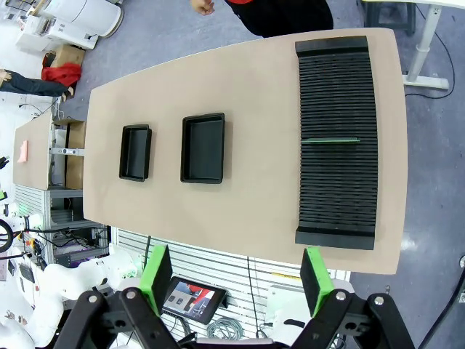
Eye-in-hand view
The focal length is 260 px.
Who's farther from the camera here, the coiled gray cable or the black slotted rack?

The coiled gray cable

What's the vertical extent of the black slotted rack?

4.8 cm

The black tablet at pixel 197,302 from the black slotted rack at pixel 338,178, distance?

62.9 cm

